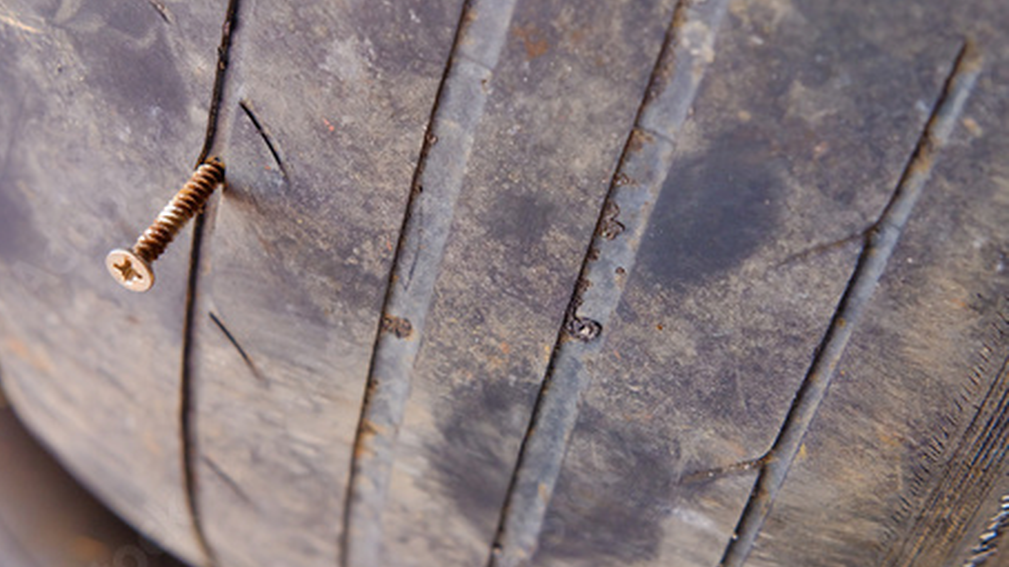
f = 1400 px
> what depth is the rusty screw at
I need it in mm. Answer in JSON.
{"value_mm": 236}
